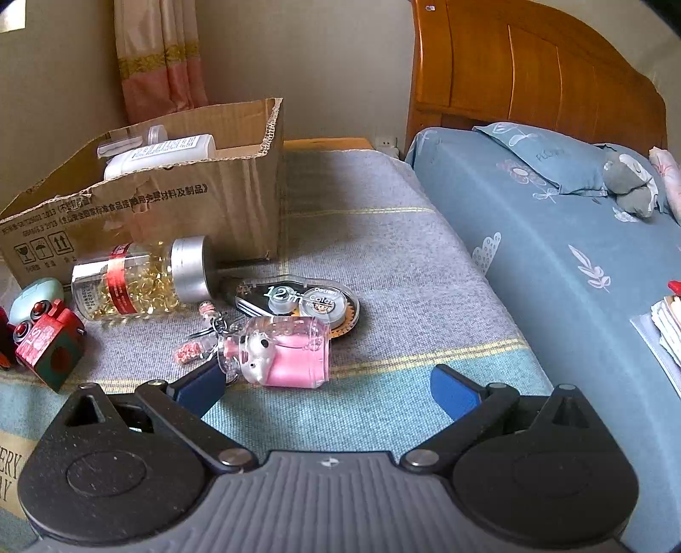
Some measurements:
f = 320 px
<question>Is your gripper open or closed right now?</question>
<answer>My gripper is open, with a wide gap between its fingers.</answer>
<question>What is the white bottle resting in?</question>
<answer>A cardboard box</answer>
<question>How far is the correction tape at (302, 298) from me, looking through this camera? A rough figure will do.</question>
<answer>approx. 0.18 m</answer>
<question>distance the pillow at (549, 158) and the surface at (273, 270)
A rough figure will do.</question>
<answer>approx. 0.83 m</answer>
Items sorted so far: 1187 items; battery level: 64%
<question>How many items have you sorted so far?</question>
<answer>I have sorted 1187 items so far.</answer>
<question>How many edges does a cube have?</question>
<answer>A cube has 12 edges.</answer>
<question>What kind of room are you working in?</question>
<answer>A bedroom</answer>
